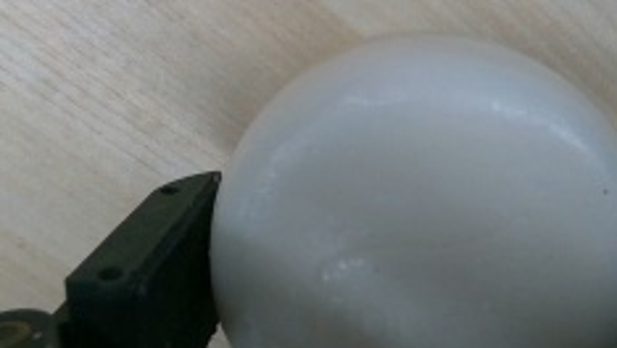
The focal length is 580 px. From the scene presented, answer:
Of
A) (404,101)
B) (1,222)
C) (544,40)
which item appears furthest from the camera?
(1,222)

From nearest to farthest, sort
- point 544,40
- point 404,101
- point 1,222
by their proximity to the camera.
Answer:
point 404,101 < point 544,40 < point 1,222

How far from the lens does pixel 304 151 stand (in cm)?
7.4

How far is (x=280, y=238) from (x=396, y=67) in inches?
1.07

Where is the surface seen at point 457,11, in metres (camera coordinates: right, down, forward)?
(0.031, -0.033, 0.114)

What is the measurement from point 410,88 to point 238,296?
0.123ft

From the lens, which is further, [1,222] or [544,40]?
[1,222]

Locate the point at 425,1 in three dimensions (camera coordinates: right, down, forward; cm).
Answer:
(2.4, -3.5, 11.4)

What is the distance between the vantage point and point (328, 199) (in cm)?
7.5

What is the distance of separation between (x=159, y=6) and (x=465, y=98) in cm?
7.5

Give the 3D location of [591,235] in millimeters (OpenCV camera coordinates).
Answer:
(37, 8, 72)

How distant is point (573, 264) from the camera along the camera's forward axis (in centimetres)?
7.3

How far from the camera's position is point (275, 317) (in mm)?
80

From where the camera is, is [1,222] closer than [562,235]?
No

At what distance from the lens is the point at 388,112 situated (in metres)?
0.071

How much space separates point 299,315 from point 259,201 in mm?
17

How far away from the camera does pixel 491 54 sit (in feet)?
0.247

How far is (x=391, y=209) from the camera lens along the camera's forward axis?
0.073 metres

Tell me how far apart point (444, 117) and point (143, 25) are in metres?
0.076

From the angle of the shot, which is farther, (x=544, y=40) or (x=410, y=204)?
(x=544, y=40)

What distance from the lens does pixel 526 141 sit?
7.0 centimetres

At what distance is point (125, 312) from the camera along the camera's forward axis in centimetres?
6.8

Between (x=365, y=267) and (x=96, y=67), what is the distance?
0.080m
